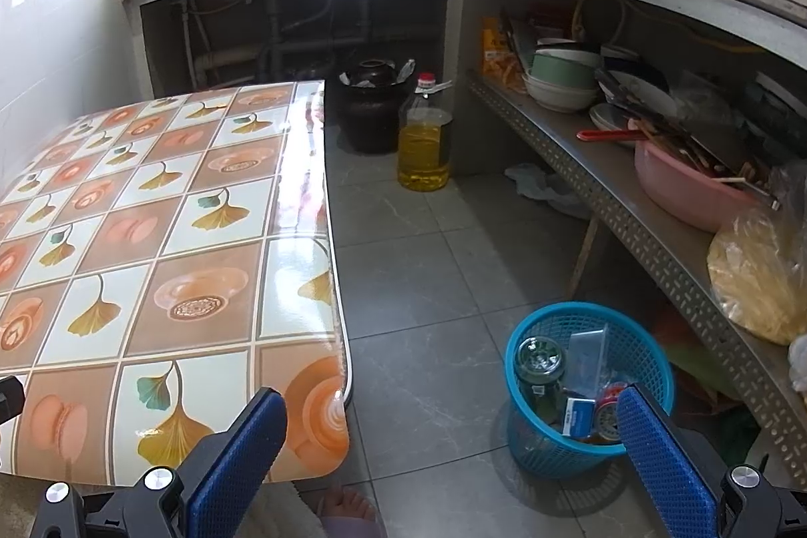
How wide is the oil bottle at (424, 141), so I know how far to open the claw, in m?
approximately 0.145 m
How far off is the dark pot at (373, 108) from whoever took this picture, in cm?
approximately 122.1 cm
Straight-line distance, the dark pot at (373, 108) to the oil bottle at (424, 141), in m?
approximately 0.245 m
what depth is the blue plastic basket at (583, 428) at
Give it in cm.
approximately 45.0 cm
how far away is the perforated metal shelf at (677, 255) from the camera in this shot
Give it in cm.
approximately 49.3 cm
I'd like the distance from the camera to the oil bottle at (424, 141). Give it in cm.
approximately 113.5 cm
